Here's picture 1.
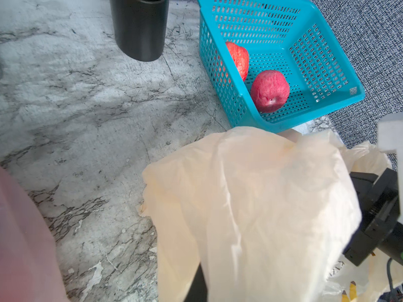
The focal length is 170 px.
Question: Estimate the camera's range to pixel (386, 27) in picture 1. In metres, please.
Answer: Maybe 0.353 m.

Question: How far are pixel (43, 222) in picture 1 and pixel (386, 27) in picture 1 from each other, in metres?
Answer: My estimate is 0.691 m.

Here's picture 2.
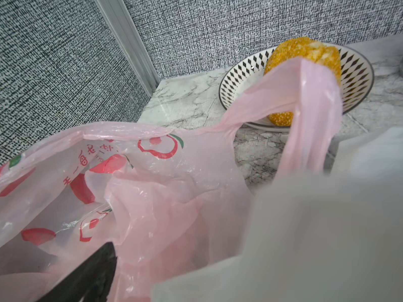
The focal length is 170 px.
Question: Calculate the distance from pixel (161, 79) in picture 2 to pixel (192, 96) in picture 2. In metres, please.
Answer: I'd say 0.193 m.

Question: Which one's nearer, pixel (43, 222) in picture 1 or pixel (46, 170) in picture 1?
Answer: Pixel (43, 222) in picture 1 is the nearer one.

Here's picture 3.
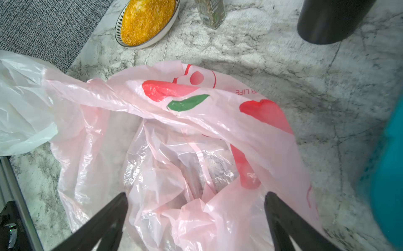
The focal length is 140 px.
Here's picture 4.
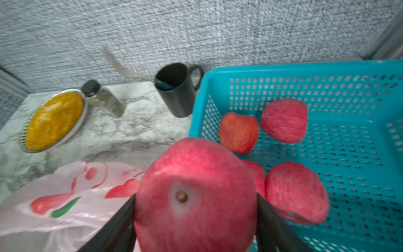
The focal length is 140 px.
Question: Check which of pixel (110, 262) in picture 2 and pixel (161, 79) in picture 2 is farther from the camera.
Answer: Pixel (161, 79) in picture 2 is deeper.

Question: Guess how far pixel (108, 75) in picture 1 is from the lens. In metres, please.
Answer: Roughly 0.278 m from the viewpoint.

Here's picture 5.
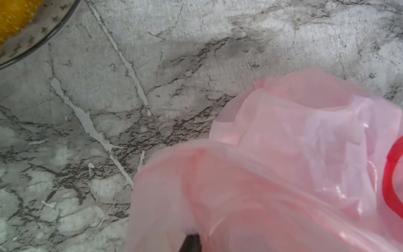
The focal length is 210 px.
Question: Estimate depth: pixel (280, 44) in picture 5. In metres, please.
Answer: I'd estimate 0.198 m.

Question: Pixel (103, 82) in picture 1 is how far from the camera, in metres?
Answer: 0.272 m.

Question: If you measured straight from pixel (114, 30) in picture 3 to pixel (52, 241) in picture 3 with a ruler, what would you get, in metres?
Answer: Just about 0.583 m.

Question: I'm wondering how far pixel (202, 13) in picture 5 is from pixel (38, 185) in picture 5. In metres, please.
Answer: Straight line: 0.187 m.

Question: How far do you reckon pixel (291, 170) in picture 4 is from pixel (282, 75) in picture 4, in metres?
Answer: The distance is about 0.147 m.

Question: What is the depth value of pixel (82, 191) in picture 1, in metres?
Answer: Approximately 0.222 m.

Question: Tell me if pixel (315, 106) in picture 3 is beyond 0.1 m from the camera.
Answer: yes

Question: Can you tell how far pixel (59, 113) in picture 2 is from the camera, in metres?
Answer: It's 0.309 m away.

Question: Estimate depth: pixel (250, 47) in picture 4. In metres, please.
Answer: Maybe 0.371 m.

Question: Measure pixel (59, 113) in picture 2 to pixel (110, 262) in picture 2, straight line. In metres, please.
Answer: Just about 0.339 m.

